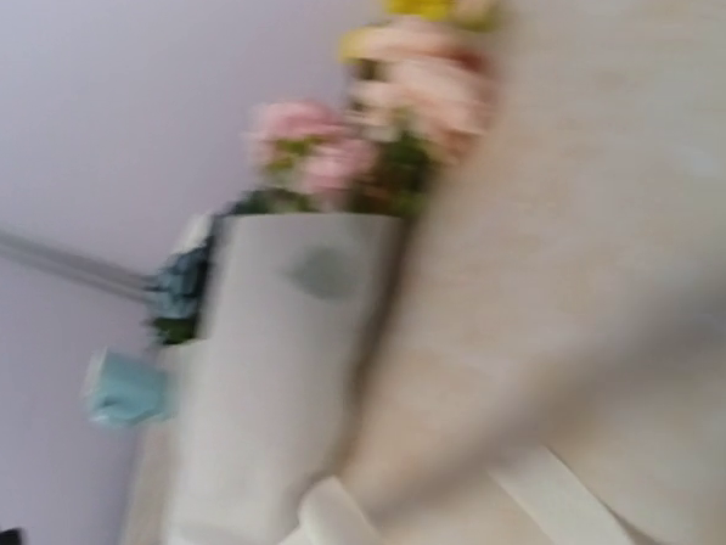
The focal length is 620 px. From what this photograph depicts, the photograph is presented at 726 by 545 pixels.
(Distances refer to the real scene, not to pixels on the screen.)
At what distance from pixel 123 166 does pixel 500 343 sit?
2.071 feet

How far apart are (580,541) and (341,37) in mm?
487

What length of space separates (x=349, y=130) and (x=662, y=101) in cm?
20.1

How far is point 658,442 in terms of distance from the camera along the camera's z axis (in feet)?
0.613

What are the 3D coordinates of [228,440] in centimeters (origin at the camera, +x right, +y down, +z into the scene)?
(-7.3, 9.2, 32.7)

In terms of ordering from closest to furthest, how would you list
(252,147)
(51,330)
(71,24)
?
(71,24), (252,147), (51,330)

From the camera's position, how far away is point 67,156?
2.455 ft

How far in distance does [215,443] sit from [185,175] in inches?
19.97

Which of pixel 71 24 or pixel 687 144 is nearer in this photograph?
pixel 687 144

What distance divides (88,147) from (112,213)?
0.479 ft

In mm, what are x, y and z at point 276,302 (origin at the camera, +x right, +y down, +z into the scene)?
(-48, 16, 339)

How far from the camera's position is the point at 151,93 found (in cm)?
64.0

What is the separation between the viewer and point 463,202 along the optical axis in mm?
340

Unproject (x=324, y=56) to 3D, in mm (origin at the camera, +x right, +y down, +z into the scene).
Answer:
(-37, -209, 582)

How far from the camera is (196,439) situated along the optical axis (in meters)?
0.333

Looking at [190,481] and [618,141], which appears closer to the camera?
[618,141]

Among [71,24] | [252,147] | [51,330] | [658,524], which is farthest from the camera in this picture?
[51,330]

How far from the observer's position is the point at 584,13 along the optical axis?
30.1cm

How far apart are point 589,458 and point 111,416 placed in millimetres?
649

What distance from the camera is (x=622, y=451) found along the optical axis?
7.78 inches

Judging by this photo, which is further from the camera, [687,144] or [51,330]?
[51,330]

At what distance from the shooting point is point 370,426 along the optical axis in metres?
0.343

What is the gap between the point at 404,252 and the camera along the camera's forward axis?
1.247 ft
